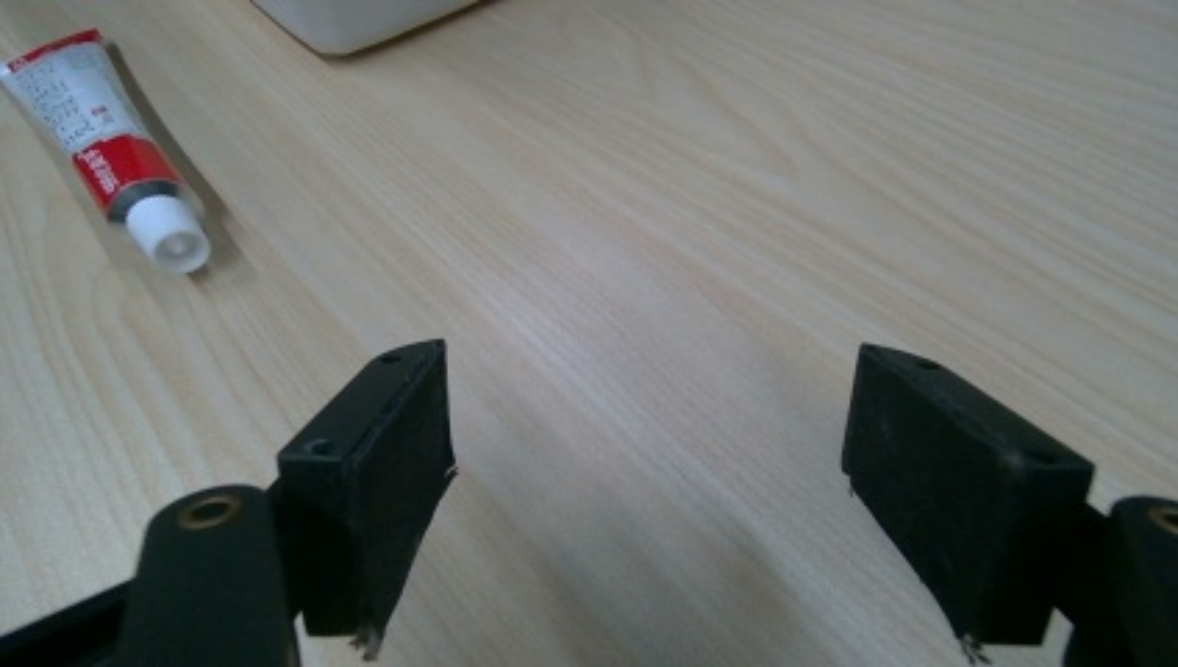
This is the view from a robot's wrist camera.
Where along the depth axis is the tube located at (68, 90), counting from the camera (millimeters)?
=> 179
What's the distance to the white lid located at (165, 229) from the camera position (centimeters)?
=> 14.8
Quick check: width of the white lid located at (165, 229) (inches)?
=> 0.5
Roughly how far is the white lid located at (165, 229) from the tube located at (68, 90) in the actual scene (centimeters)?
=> 7.6
